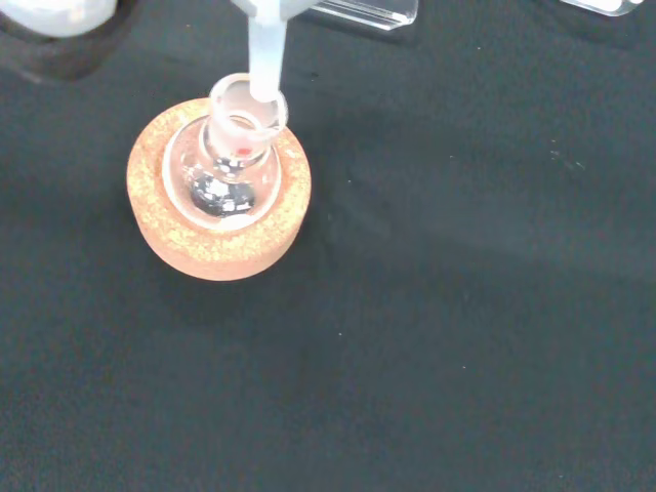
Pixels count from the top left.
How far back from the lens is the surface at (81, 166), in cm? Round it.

It's roughly 29 cm from the lens.

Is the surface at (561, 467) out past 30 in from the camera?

No

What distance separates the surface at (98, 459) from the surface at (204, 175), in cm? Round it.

About 12 cm apart.

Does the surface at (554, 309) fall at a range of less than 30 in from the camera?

Yes

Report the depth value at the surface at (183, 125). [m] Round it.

Somewhere near 0.27 m.

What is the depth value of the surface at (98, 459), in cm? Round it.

The depth is 25 cm.

